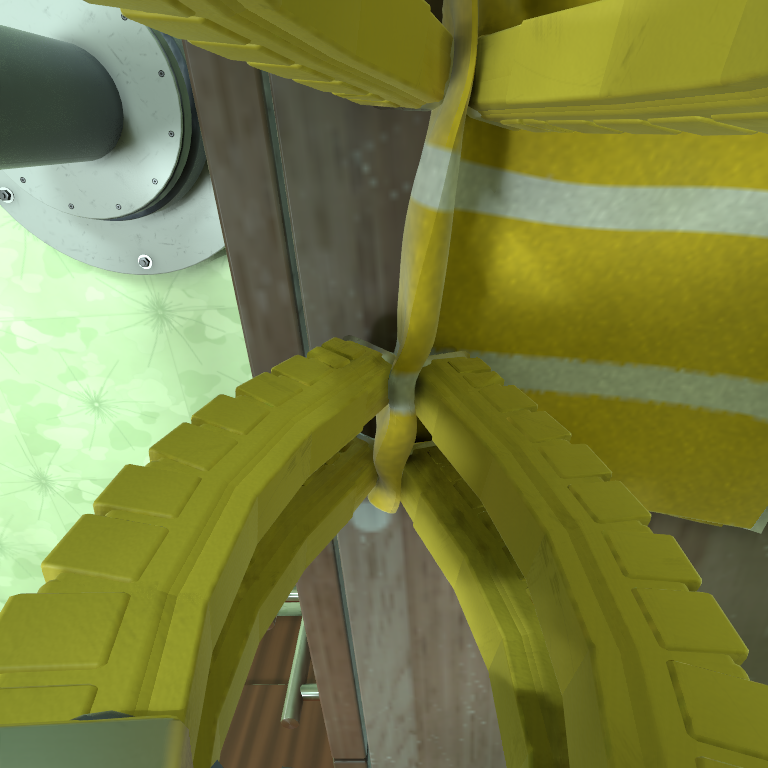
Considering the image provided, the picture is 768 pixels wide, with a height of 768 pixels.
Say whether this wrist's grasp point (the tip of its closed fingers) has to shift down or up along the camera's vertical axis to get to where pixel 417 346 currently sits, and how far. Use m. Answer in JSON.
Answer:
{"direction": "up", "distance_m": 0.019}

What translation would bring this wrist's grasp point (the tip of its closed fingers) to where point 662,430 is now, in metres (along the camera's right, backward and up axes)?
(0.082, -0.007, -0.005)

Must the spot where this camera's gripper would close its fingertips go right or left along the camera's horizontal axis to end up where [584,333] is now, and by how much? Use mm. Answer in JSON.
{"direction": "right", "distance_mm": 53}

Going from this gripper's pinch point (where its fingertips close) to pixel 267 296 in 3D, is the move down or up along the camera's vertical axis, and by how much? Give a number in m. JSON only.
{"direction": "up", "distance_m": 0.035}

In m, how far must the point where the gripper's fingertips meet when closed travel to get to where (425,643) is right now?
0.12

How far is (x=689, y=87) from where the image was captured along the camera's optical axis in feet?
0.19

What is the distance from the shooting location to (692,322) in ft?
0.46

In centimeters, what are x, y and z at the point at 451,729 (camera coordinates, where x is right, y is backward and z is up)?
(3.2, -23.5, -16.2)

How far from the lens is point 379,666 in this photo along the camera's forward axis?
21.6cm

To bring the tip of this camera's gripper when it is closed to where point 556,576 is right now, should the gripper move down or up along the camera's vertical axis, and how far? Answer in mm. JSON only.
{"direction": "down", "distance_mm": 21}

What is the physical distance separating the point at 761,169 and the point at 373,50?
0.10 m

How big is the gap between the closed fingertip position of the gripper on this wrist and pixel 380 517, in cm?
5.0

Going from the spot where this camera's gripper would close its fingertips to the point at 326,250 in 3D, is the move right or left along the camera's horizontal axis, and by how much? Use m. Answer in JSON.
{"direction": "left", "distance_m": 0.019}

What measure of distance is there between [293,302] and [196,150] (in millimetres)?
757

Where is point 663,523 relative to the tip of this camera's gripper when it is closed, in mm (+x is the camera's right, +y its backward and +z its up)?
(95, -29, -39)

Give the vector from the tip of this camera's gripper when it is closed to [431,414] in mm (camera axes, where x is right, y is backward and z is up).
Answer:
(9, 23, 2)

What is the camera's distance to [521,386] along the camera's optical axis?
0.490 feet

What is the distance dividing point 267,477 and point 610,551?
5.8cm

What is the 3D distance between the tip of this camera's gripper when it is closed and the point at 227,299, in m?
0.91

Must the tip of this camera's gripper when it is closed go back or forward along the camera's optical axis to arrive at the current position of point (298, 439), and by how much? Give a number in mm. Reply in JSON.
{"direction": "back", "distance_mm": 49}
